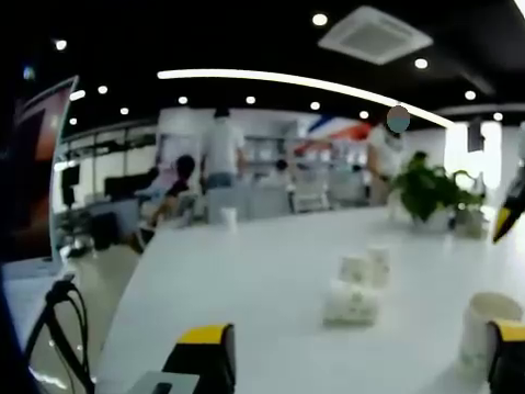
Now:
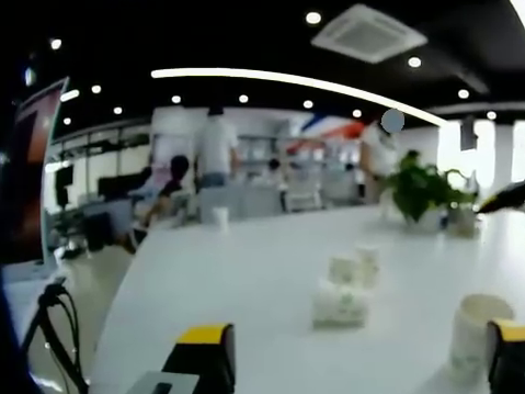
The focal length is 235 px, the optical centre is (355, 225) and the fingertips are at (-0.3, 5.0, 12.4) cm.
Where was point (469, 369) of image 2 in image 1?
[479, 366]
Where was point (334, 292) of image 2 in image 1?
[345, 291]
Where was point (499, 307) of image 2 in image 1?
[507, 306]
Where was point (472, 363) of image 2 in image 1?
[482, 361]
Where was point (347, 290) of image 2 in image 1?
[358, 289]
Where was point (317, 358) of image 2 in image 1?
[326, 356]
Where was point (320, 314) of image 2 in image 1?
[331, 313]
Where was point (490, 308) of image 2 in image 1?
[499, 307]
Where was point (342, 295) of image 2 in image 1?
[353, 294]
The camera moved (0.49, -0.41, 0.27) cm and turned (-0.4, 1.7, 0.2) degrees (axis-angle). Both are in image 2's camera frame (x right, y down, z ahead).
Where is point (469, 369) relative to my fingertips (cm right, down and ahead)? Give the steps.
Match in image 1: (479, 366)
Lens distortion: too large to triangulate
Estimated depth ≈ 20.7 cm
Right of the camera ≈ 12.9 cm
Down from the camera ≈ 16.3 cm
Offset = (right, down, depth) − fingertips = (12.9, 16.3, 20.7) − (-0.3, 5.0, 12.4) = (13.2, 11.3, 8.3) cm
If I closed now, would that point be between the fingertips? no
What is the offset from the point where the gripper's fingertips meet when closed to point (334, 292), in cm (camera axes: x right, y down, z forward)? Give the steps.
Match in image 1: (345, 291)
Lens distortion: small
Without the rotation = (345, 291) rotated by (0.4, -1.7, -0.2) degrees = (338, 289)
Shift in x = 338 − 334 = 4 px, too small to triangulate
Estimated depth ≈ 34.0 cm
Right of the camera ≈ -3.2 cm
Down from the camera ≈ 9.9 cm
Offset = (right, down, depth) − fingertips = (-3.2, 9.9, 34.0) − (-0.3, 5.0, 12.4) = (-2.9, 4.9, 21.6) cm
If I closed now, would that point be between the fingertips? no
